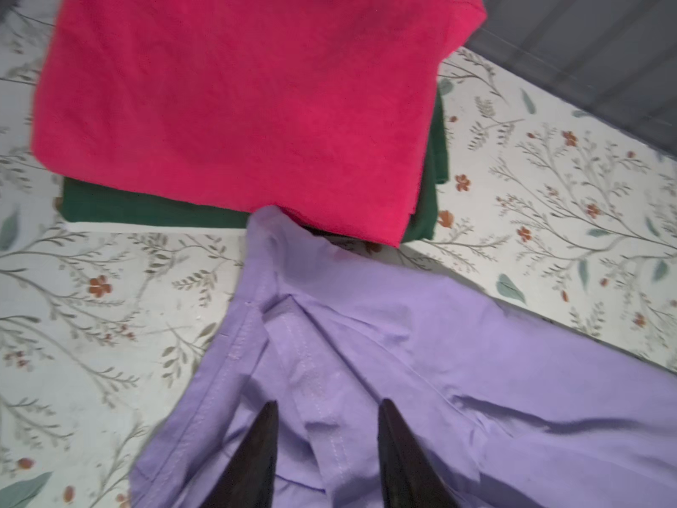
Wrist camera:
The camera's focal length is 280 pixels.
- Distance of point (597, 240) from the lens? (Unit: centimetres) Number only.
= 29.6
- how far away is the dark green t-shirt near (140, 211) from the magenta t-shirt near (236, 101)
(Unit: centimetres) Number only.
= 8.6
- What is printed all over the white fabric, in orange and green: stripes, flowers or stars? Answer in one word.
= Flowers
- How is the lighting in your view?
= The lighting is soft and rather dim, with no harsh shadows.
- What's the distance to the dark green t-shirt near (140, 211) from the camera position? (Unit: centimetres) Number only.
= 17.0
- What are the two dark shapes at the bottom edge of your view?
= Your gripper's fingers
